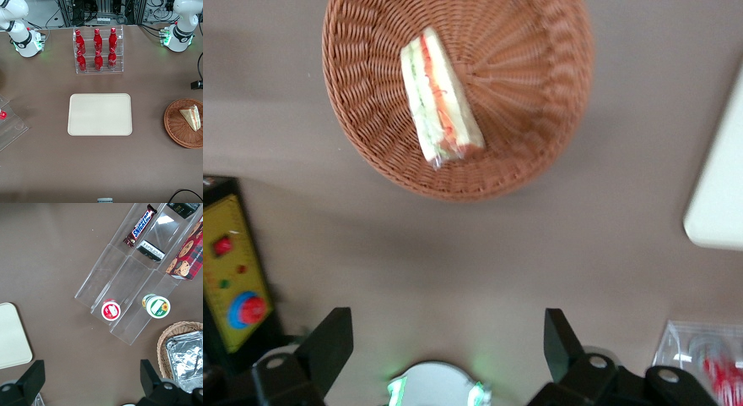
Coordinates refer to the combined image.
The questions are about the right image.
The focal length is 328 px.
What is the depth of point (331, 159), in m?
0.470
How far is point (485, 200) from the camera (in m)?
0.478
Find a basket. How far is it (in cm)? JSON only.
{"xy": [541, 102], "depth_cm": 40.1}
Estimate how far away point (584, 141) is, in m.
0.427
